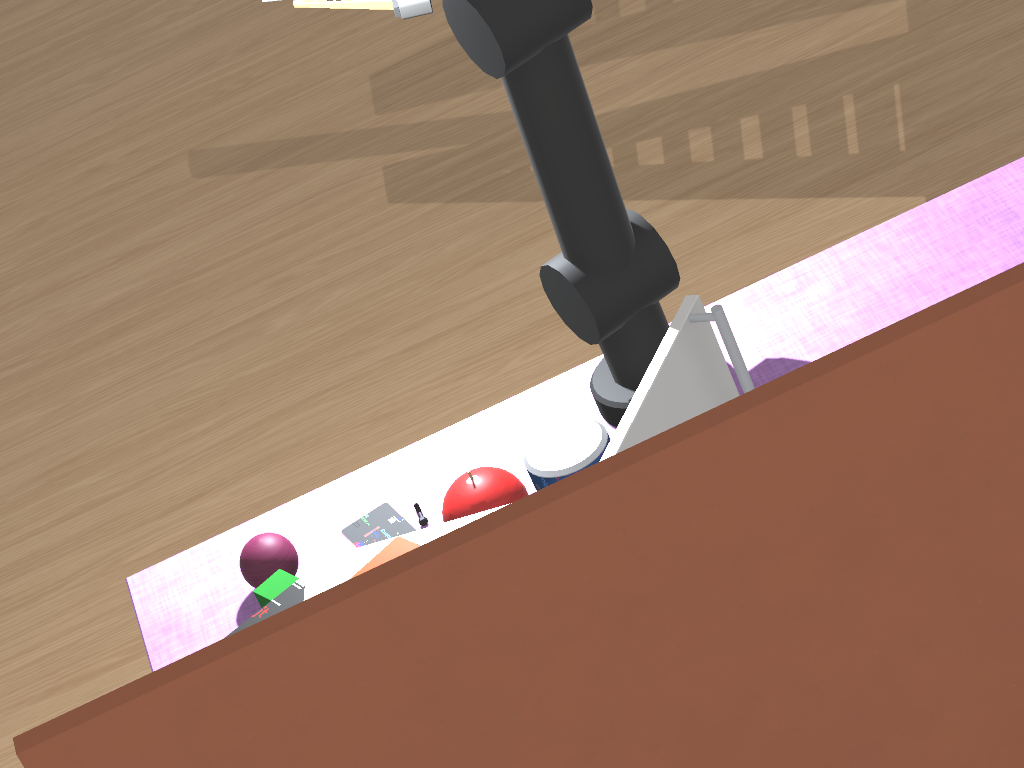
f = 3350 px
The can at (x=565, y=450) is less than 450 centimeters from camera, true? Reply YES or NO.
YES
From this vantage point, how far off is the ball at (x=267, y=558) (centimetres)? No need to be exact.
320
How far away from the viewer does the surface at (x=550, y=109) sit (centimetres)? No need to be exact.
301
whats closer to the camera the surface at (x=706, y=126) or the surface at (x=537, y=443)
surface at (x=537, y=443)
